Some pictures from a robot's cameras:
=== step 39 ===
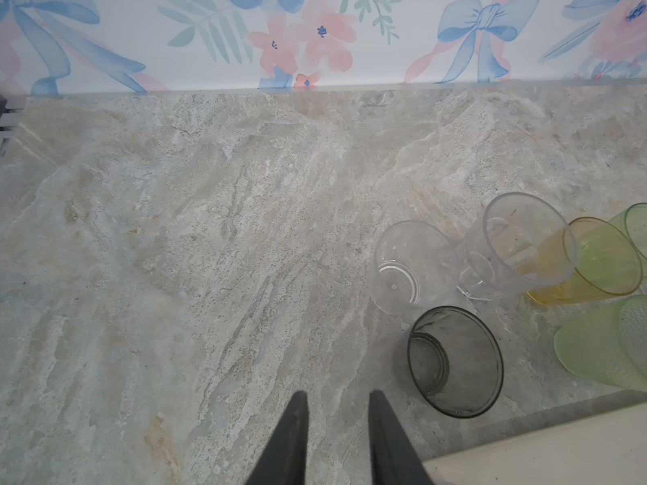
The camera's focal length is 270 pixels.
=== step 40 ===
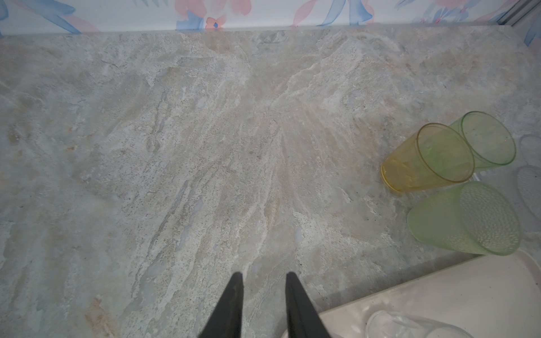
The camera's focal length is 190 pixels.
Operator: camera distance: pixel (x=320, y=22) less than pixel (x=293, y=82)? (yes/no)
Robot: no
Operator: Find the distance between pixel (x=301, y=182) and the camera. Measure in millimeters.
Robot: 279 millimetres
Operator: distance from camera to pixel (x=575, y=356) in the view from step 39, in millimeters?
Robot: 249 millimetres
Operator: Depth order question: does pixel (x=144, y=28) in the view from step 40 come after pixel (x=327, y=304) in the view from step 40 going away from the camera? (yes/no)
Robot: yes
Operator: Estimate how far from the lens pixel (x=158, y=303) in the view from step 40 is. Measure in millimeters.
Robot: 210 millimetres
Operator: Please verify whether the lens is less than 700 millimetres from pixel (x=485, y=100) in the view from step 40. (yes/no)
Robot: yes
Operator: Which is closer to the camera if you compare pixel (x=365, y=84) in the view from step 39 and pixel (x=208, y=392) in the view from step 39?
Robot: pixel (x=208, y=392) in the view from step 39
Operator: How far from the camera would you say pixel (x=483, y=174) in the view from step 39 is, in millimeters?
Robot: 369 millimetres
